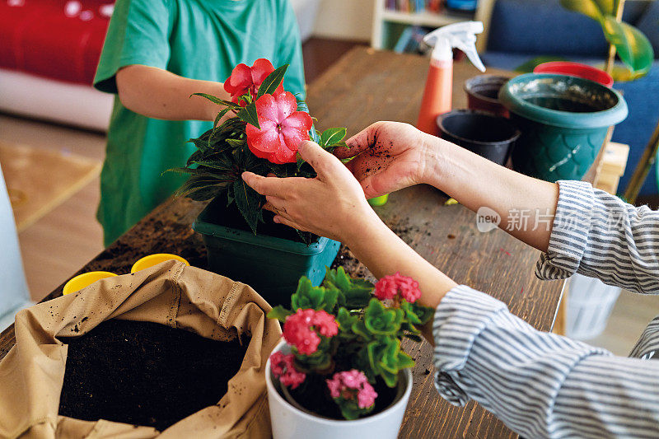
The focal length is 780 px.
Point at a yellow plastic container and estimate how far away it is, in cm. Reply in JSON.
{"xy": [156, 261], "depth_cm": 110.7}
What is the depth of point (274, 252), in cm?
103.3
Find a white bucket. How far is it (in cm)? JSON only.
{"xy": [588, 306], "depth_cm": 189.9}
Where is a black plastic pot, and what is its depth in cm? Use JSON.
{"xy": [479, 133], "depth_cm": 138.6}
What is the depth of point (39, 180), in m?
2.575
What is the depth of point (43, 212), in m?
2.420
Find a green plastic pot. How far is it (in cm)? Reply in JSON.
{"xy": [263, 256], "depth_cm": 104.4}
